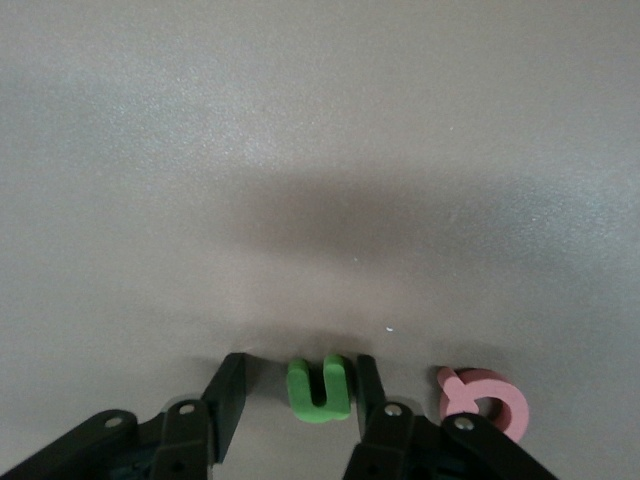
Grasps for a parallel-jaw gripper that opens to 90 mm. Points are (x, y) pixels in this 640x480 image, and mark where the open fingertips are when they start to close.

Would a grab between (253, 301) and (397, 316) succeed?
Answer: No

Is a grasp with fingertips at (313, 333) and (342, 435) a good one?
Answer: Yes

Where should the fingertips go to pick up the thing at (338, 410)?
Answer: [[260, 389], [377, 383]]

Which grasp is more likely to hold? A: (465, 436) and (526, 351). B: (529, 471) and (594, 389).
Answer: A

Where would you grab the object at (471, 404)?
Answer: [[396, 359], [564, 426]]

